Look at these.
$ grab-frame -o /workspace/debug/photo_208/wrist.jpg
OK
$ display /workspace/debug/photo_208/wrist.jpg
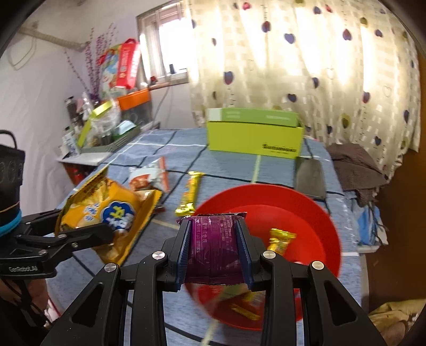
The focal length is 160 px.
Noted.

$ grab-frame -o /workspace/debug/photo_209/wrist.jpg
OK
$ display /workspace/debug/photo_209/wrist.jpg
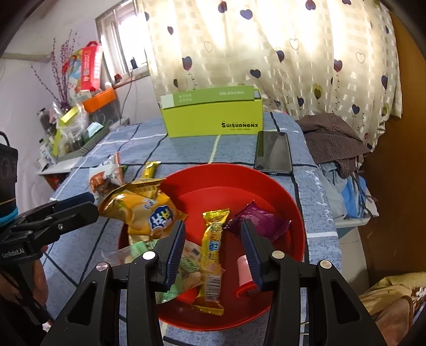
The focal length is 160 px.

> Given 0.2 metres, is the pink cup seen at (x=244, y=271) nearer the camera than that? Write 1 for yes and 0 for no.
1
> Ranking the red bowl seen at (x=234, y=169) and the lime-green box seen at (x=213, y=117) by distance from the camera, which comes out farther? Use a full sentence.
From the camera's viewpoint, the farther of the red bowl seen at (x=234, y=169) and the lime-green box seen at (x=213, y=117) is the lime-green box.
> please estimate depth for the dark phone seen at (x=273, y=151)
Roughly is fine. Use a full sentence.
Relative to the camera, the dark phone seen at (x=273, y=151) sits at a depth of 0.33 metres.
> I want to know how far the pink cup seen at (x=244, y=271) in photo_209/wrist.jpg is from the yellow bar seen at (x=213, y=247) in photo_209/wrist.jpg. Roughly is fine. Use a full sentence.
Measured in 3D, the distance from the pink cup seen at (x=244, y=271) in photo_209/wrist.jpg to the yellow bar seen at (x=213, y=247) in photo_209/wrist.jpg is 0.05 metres.
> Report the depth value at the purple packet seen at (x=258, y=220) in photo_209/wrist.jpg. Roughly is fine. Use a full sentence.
The range from the camera to the purple packet seen at (x=258, y=220) in photo_209/wrist.jpg is 0.18 metres.
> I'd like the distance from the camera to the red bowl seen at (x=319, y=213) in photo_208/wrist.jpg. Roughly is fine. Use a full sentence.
From where the picture was taken, the red bowl seen at (x=319, y=213) in photo_208/wrist.jpg is about 0.21 metres away.
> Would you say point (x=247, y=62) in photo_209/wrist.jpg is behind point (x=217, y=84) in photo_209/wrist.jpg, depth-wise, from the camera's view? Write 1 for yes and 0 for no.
0
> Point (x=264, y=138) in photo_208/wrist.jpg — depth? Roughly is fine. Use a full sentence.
The depth at point (x=264, y=138) in photo_208/wrist.jpg is 0.41 metres.
